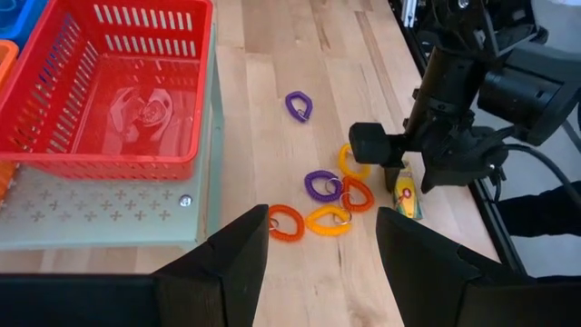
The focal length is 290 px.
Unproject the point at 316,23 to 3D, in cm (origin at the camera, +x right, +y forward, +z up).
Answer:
(4.9, 61.3, 30.1)

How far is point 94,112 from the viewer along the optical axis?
0.816 ft

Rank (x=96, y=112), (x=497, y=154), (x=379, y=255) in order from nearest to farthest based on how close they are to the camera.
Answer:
(x=96, y=112) → (x=497, y=154) → (x=379, y=255)

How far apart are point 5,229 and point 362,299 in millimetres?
350

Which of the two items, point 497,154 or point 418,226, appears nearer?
point 418,226

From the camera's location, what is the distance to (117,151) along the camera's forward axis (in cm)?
23.9

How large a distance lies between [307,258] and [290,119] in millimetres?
223

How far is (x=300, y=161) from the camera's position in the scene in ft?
1.462

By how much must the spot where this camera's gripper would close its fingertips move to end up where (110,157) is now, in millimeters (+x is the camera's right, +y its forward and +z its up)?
(-117, 61, 25)

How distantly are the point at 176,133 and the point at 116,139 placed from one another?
47 millimetres

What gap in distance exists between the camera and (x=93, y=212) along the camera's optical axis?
0.210 metres

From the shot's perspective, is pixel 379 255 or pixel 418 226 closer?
pixel 418 226

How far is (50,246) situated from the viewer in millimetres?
198

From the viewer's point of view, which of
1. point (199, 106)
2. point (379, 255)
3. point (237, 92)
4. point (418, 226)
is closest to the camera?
point (418, 226)

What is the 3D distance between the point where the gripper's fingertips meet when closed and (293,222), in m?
0.292

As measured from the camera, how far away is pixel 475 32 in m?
0.261

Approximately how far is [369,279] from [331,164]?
17.0cm

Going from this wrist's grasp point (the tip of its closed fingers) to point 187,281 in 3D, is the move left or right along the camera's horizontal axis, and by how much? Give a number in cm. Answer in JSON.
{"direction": "left", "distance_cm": 2.6}

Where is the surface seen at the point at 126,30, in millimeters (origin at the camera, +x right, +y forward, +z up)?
(-148, 259, 122)

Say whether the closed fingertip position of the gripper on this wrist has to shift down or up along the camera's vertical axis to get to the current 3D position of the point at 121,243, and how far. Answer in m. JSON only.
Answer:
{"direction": "down", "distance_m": 0.035}

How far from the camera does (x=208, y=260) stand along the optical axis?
65mm

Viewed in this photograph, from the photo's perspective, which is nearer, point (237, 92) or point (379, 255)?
point (379, 255)

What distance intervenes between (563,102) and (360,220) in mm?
251

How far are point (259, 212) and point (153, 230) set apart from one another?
14.5cm

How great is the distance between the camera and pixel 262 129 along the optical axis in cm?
46.5

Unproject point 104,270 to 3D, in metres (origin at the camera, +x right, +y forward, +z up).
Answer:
(-0.219, 0.339, -0.120)

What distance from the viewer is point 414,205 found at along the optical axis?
0.408m
